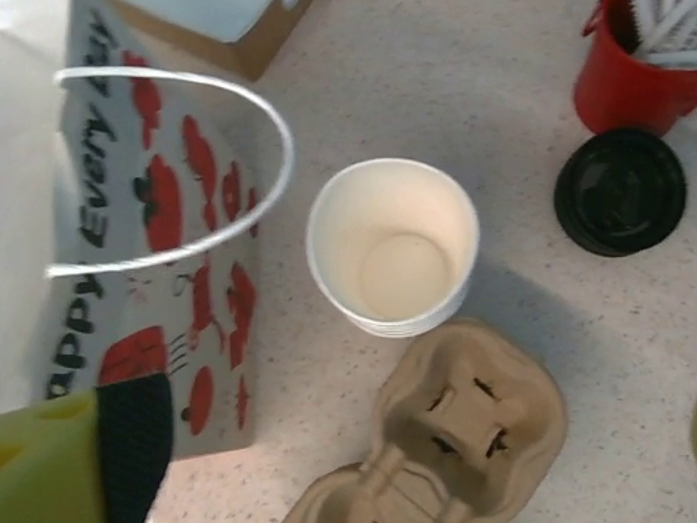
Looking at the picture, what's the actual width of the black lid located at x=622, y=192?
0.096 metres

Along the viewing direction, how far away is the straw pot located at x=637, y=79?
0.407 metres

